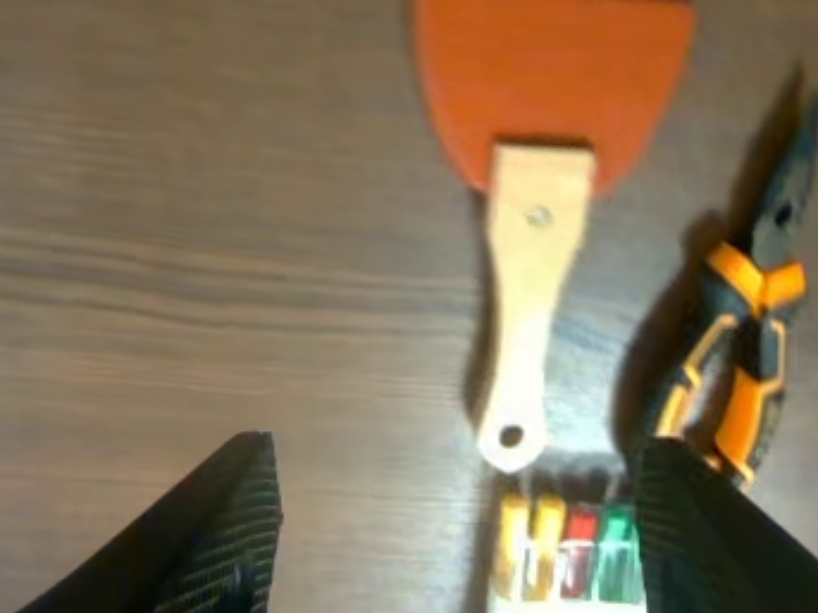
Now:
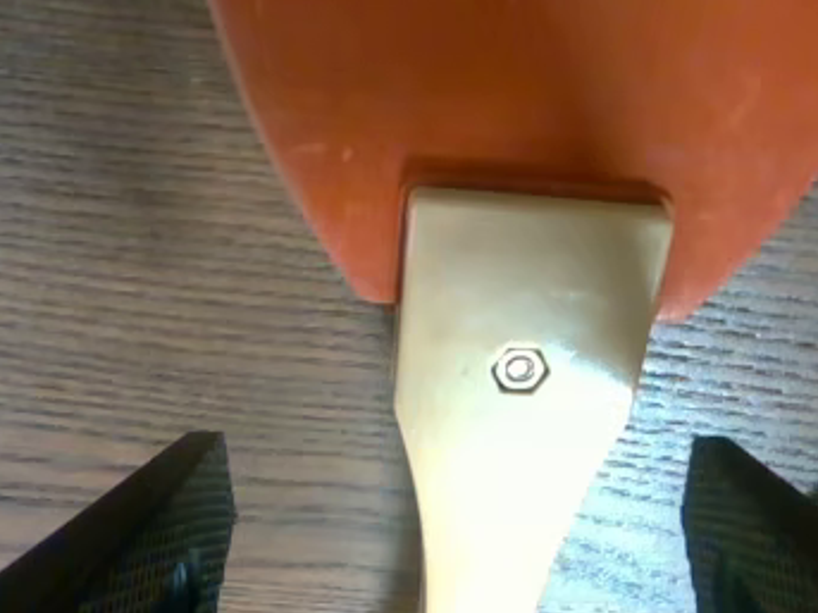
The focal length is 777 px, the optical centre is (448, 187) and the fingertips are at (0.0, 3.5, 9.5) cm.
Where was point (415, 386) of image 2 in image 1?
[497, 223]
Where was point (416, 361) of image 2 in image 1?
[497, 213]
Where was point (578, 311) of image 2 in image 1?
[561, 192]
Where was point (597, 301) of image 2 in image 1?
[569, 188]
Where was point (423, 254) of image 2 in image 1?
[500, 169]
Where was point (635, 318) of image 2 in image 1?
[584, 194]
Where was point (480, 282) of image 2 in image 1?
[523, 180]
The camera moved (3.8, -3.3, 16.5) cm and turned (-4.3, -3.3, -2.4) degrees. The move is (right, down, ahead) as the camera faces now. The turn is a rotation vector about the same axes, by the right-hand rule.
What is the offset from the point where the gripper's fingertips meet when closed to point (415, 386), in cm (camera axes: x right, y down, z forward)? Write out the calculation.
Match in image 1: (497, 223)
Lens distortion: small
Without the rotation = (497, 223) rotated by (4.3, 3.3, 2.4) degrees = (542, 168)
Disparity in y = 168 - 386 = -218 px
Pixels from centre = 168 - 187 = -19 px
Depth = (focal length · move down - pixels from centre · move ahead) / disparity = (777 · (-3.3) - (-19) · 16.5) / (-218) = (-2564.1 - (-313.5)) / (-218) = -2250.6 / (-218) = 10.3 cm
Right of the camera = (x - centre x) · depth / focal length = (415 - 448) · 10.3 / 777 = -0.4 cm
Down from the camera = (y - centre y) · depth / focal length = (386 - 187) · 10.3 / 777 = 2.6 cm
Offset = (right, down, depth) - fingertips = (-0.4, 2.6, 10.3) - (0.0, 3.5, 9.5) = (-0.4, -0.9, 0.8) cm
Would the fingertips close on that exact spot? maybe
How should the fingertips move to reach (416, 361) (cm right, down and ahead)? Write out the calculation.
Match in image 1: (497, 213)
Lens distortion: small
Without the rotation = (497, 213) rotated by (4.3, 3.3, 2.4) degrees = (542, 158)
Disparity in y = 158 - 361 = -203 px
Pixels from centre = 158 - 187 = -29 px
Depth = (focal length · move down - pixels from centre · move ahead) / disparity = (777 · (-3.3) - (-29) · 16.5) / (-203) = (-2564.1 - (-478.5)) / (-203) = -2085.6 / (-203) = 10.3 cm
Right of the camera = (x - centre x) · depth / focal length = (416 - 448) · 10.3 / 777 = -0.4 cm
Down from the camera = (y - centre y) · depth / focal length = (361 - 187) · 10.3 / 777 = 2.3 cm
Offset = (right, down, depth) - fingertips = (-0.4, 2.3, 10.3) - (0.0, 3.5, 9.5) = (-0.4, -1.2, 0.8) cm
Would the fingertips close on that exact spot? maybe
